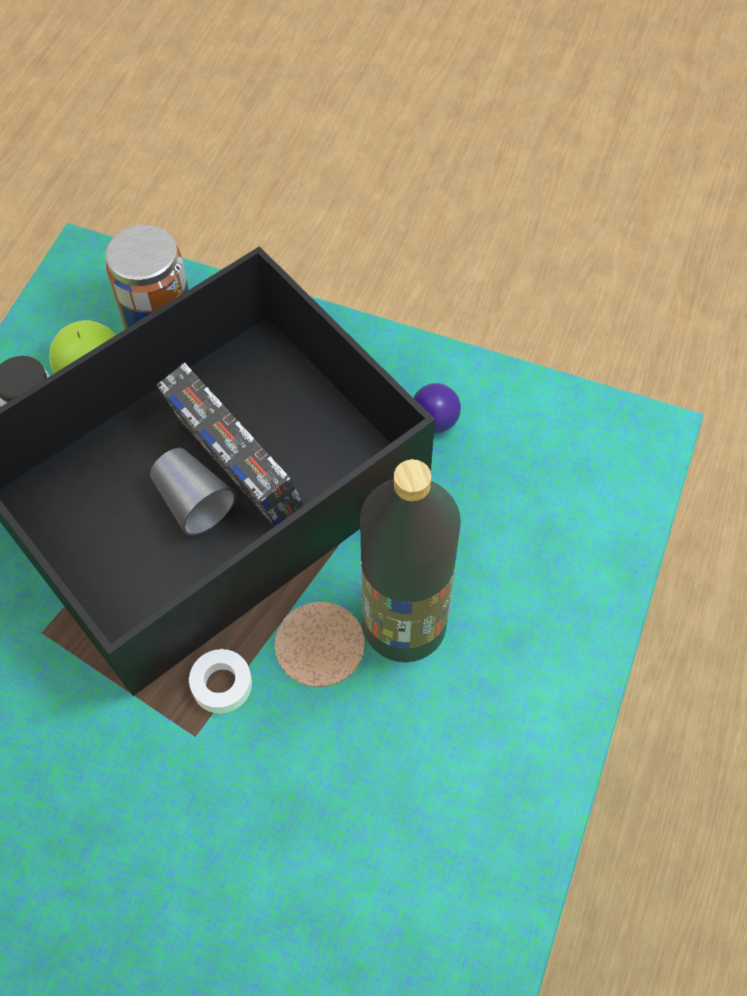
**Question:** how far is the box at x=231, y=445 from the ball at x=440, y=405 in real life
**Answer:** roughly 0.8 feet

**Question:** Checking: how far is the bottle at x=408, y=563 from pixel x=548, y=205?
**Answer:** roughly 6.0 feet

**Question:** Looking at this photo, what's the depth of the box at x=231, y=445?
**Answer:** roughly 3.9 feet

**Question:** Estimate how far from the lens the jar at x=144, y=271 is.
**Answer:** roughly 4.1 feet

